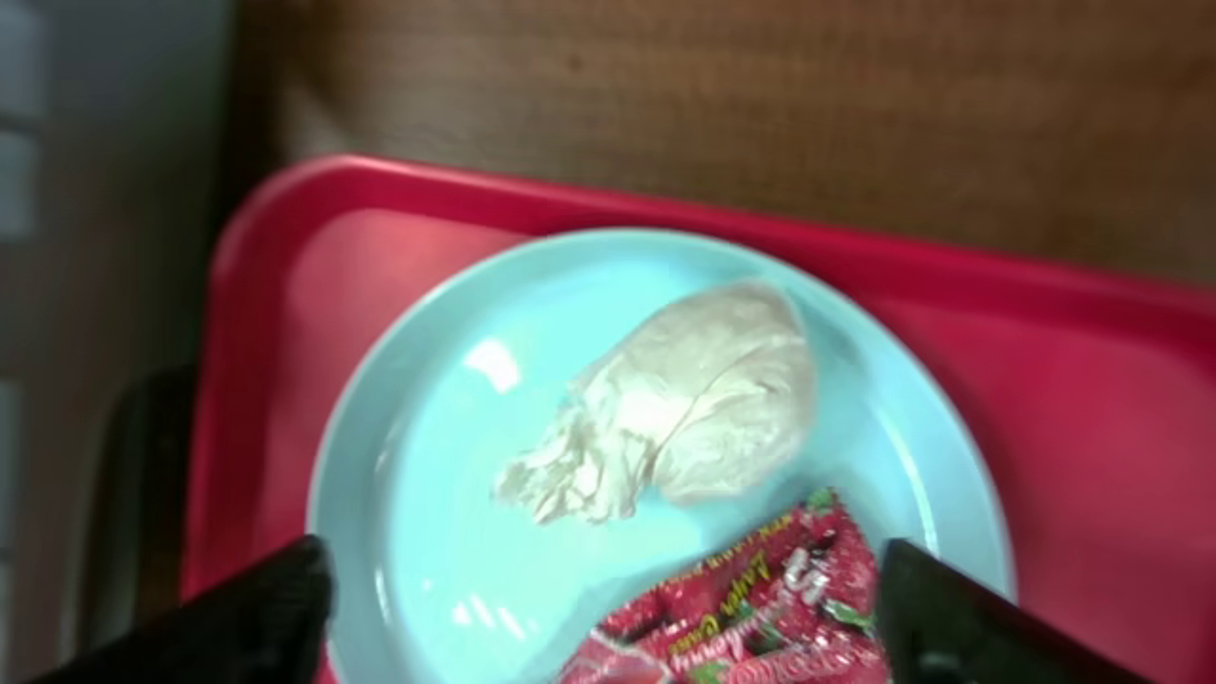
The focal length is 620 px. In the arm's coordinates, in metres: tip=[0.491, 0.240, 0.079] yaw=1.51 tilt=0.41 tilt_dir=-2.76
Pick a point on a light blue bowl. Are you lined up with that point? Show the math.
Light blue bowl: pixel (479, 589)
Spot straight below the gripper: (649, 460)
Error right in the picture ≈ -0.052 m
Error up in the picture ≈ -0.046 m
Picture right, in the arm's axes = (cos(yaw), sin(yaw)) = (cos(1.51), sin(1.51)) = (0.061, 0.998)
Picture up, in the arm's axes = (-sin(yaw), cos(yaw)) = (-0.998, 0.061)
Move = error right * picture right + error up * picture up = -0.052 * (0.061, 0.998) + (-0.046) * (-0.998, 0.061) = (0.043, -0.055) m
Target = tip + move = (0.491, 0.240) + (0.043, -0.055) = (0.534, 0.185) m
Distance to move = sqrt(0.043^2 + (-0.055)^2) = 0.070 m
Lined up (within 0.02 m)? 0.070 >= 0.02, so no
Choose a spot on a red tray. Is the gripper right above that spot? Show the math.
Red tray: pixel (1066, 352)
Spot straight below the gripper: (649, 460)
Error right in the picture ≈ 0.102 m
Error up in the picture ≈ 0.028 m
Picture right, in the arm's axes = (cos(yaw), sin(yaw)) = (cos(1.51), sin(1.51)) = (0.061, 0.998)
Picture up, in the arm's axes = (-sin(yaw), cos(yaw)) = (-0.998, 0.061)
Move = error right * picture right + error up * picture up = 0.102 * (0.061, 0.998) + 0.028 * (-0.998, 0.061) = (-0.022, 0.104) m
Target = tip + move = (0.491, 0.240) + (-0.022, 0.104) = (0.469, 0.344) m
Distance to move = sqrt((-0.022)^2 + 0.104^2) = 0.106 m
Lined up (within 0.02 m)? 0.106 >= 0.02, so no
